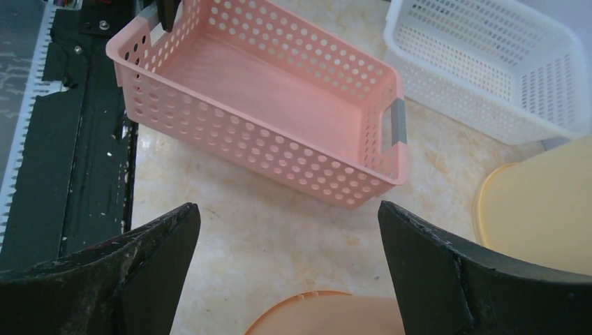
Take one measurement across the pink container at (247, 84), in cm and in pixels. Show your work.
Physical size ≈ 29.1 cm
Edge pixels: (123, 28), (406, 147)
Apparent size = √((406 − 123)² + (147 − 28)²) = 307 px
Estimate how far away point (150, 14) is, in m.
0.281
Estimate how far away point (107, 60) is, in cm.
42.9
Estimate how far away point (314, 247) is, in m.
0.395
